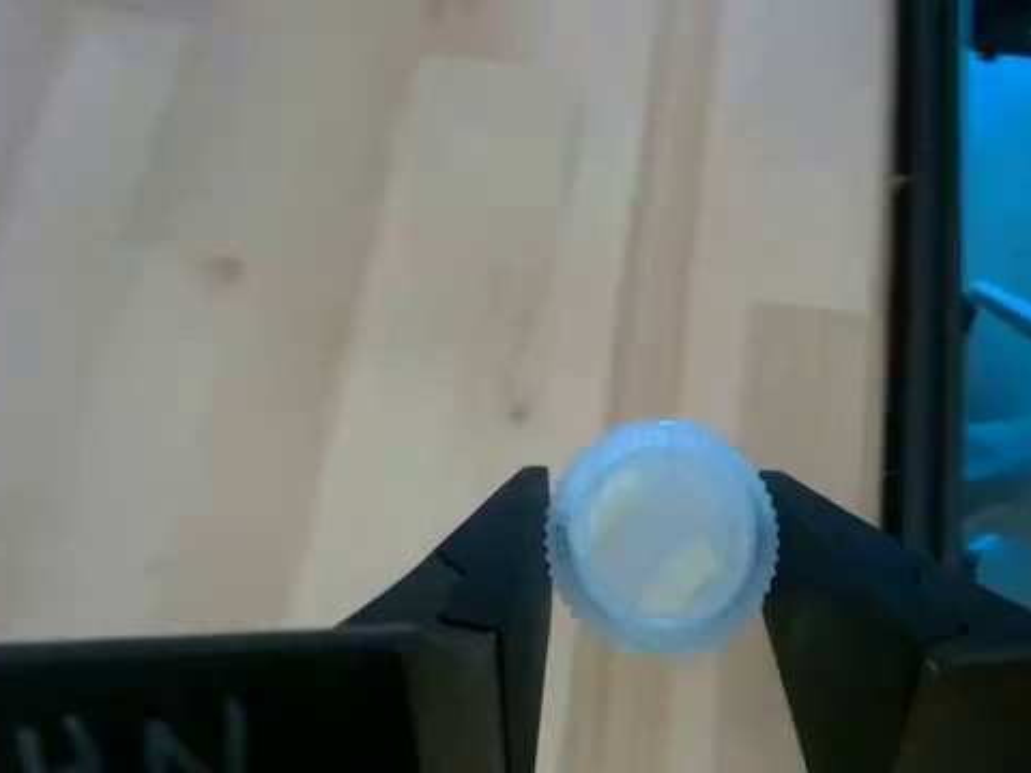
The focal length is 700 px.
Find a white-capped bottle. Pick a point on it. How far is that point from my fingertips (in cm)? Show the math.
Where the fingertips would meet: at (661, 515), depth ≈ 11.0 cm
White-capped bottle: at (662, 535), depth ≈ 9.5 cm
Ahead = object depth − fingertip depth = 9.5 − 11.0 = -1.5 cm
Right of the fingertips ≈ -0.1 cm
Down from the fingertips ≈ 0.0 cm
Distance = √(ahead² + right² + down²) = √((-1.5)² + (-0.1)² + 0.0²) = 1.5 cm
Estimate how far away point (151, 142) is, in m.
0.274
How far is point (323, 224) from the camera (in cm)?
26.5
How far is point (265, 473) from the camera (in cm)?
24.0
